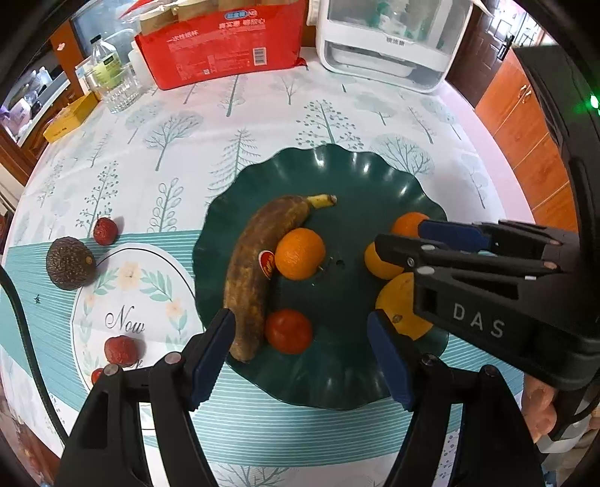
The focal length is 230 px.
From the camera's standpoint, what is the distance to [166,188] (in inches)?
9.06

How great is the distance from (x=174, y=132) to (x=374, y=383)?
1.255 ft

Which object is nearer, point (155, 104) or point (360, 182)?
point (360, 182)

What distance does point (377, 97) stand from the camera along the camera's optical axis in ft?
1.009

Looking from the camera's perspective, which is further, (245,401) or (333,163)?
(333,163)

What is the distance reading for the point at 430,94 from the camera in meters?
0.336

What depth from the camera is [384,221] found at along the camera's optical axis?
0.697ft

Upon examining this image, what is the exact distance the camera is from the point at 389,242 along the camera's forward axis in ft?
0.432

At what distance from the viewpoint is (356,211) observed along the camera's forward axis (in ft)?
0.706

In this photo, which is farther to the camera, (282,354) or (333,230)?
(333,230)

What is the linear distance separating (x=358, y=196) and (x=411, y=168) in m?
0.103

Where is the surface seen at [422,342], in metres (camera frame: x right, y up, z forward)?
(0.103, -0.074, 0.162)

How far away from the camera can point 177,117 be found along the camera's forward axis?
277 mm

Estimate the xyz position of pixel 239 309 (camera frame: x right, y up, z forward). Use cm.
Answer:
(-4.0, -3.8, 15.1)

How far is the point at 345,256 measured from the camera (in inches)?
7.86

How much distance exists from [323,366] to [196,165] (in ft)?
0.828

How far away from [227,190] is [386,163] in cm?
16.4
